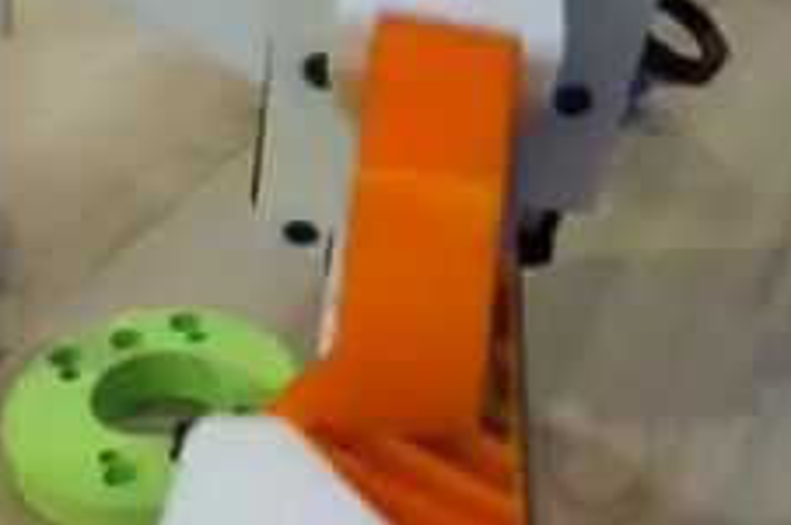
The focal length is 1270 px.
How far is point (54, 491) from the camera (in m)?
0.36
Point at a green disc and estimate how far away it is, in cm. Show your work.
Pixel: (159, 369)
Edge pixels: (36, 512), (211, 311)
Apparent span = √((211 − 36)² + (512 − 311)²) = 267 px
Real span ≈ 8.5 cm
Depth = focal length × real span / apparent span = 1270 × 8.5 / 267 = 40.4 cm
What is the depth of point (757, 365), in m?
0.45
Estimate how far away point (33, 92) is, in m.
0.57
